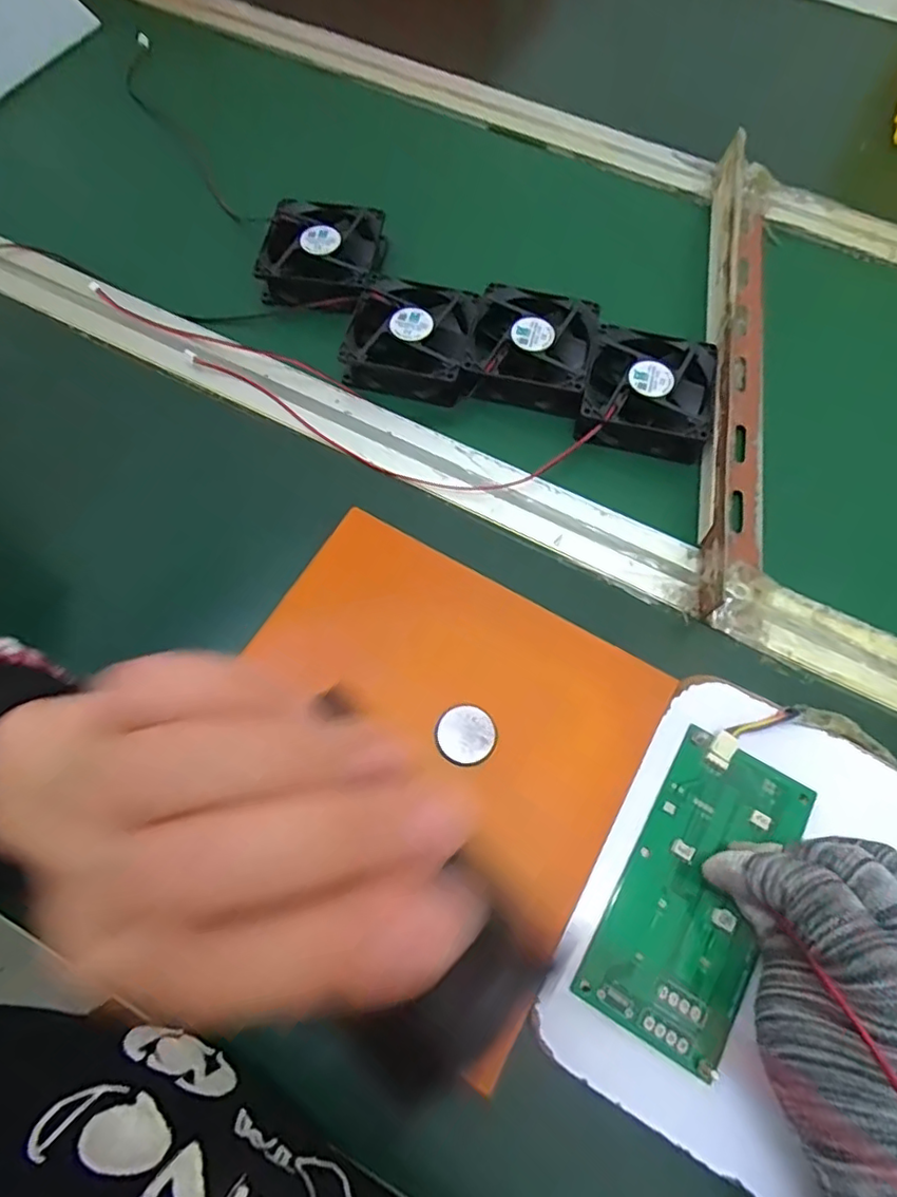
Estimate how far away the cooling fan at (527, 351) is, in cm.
41.9
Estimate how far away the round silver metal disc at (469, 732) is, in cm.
30.5
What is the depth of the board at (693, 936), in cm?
28.4
